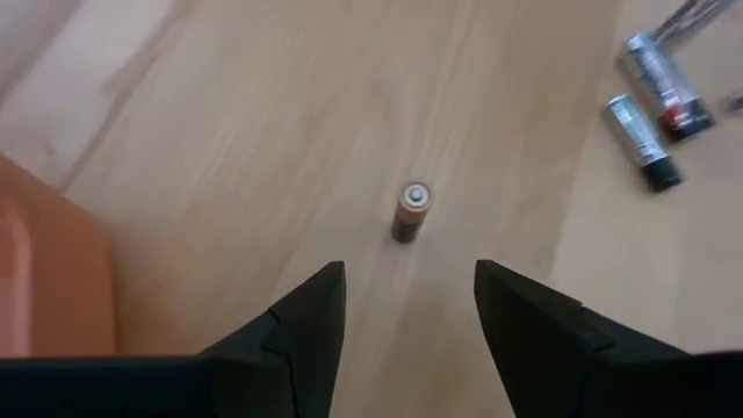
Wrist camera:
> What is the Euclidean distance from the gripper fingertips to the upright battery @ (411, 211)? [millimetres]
18
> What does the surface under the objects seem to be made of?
It seems to be made of light-coloured wood.
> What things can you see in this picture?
I can see several batteries, a wooden surface, part of an orange container and two black gripper fingers.
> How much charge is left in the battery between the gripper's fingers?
I can't tell how much charge it has left from a photo.
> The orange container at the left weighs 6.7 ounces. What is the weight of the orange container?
6.7 ounces
